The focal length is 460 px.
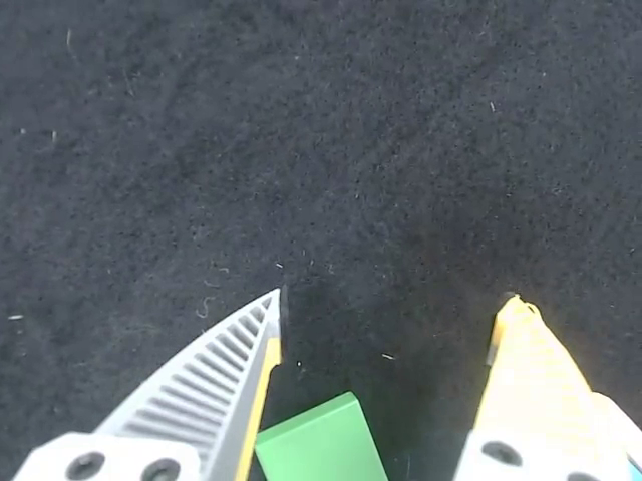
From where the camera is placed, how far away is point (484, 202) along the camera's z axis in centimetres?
16.4

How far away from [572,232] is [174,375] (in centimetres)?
15.0

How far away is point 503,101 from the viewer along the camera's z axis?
0.17m

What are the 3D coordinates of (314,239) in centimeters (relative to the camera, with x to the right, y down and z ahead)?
(0.1, 0.2, 15.0)

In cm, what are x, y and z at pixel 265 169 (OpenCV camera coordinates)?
(-1.4, -2.1, 14.7)

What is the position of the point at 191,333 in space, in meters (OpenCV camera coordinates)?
(-0.037, 0.031, 0.142)

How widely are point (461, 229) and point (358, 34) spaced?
0.249ft

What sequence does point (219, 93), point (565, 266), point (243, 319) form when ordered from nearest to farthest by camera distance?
point (243, 319) < point (219, 93) < point (565, 266)

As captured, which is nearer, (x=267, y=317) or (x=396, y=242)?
(x=267, y=317)

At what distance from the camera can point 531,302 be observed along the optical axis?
0.549 feet

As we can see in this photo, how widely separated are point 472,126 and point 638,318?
0.334ft

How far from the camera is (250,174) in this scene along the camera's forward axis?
14.6cm

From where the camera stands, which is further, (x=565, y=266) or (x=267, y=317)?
(x=565, y=266)

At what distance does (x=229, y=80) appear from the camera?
0.473ft

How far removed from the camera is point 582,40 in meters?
0.17

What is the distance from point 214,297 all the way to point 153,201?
3.5 cm

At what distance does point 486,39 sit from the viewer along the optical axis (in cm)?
16.3

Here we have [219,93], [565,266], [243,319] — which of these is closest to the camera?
[243,319]

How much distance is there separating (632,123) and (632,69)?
0.069ft

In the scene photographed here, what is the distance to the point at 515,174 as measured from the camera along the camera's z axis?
166 millimetres

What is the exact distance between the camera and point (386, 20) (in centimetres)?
15.5

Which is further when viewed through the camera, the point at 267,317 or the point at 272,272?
the point at 272,272

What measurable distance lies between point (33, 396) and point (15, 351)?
0.047 ft
